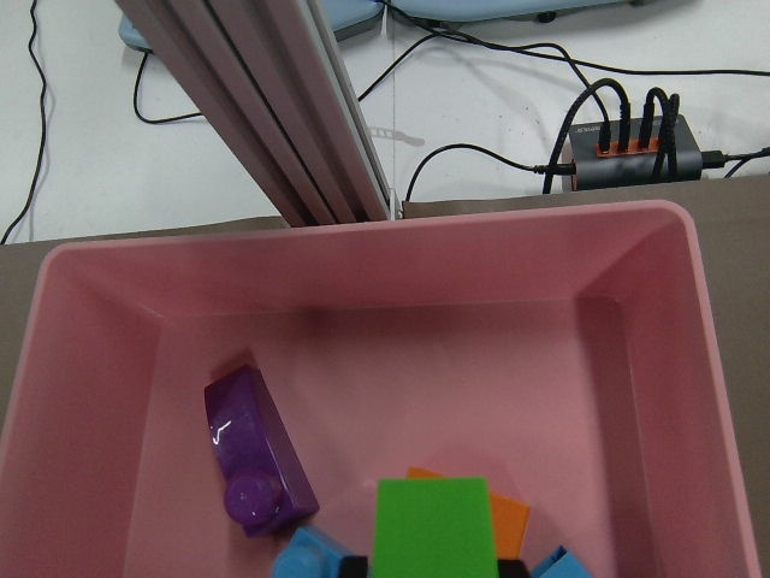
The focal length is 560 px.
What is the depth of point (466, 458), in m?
0.316
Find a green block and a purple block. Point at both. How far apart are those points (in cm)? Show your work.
Green block: at (432, 528), depth: about 15.1 cm
Purple block: at (255, 448), depth: about 30.3 cm
Gap across the image: about 8.7 cm
Depth gap = 30.3 - 15.1 = 15.2 cm
Straight-line distance = sqrt(gap across the image^2 + depth gap^2) = sqrt(8.7^2 + 15.2^2) = 17.5 cm
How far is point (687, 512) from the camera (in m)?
0.244
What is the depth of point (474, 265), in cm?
29.9
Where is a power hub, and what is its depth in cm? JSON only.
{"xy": [625, 149], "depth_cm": 44.5}
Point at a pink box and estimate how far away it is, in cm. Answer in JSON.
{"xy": [360, 276], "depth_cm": 31.7}
